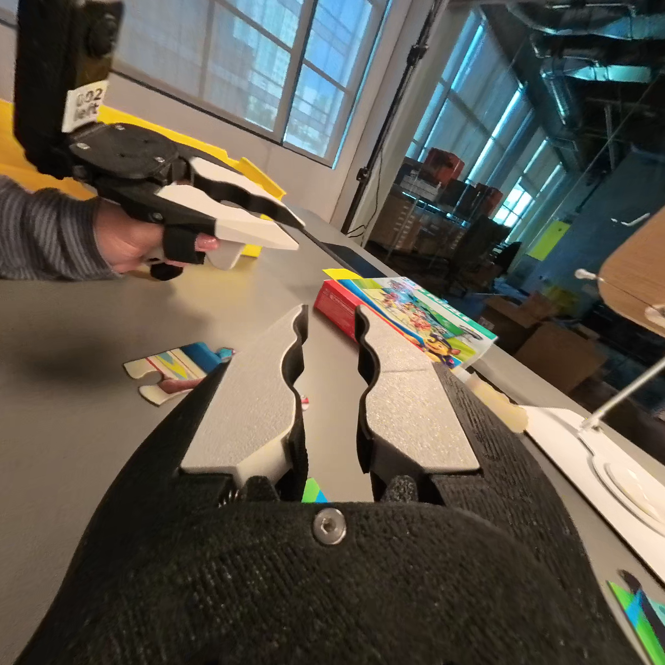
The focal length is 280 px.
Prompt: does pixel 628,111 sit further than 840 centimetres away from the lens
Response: No.

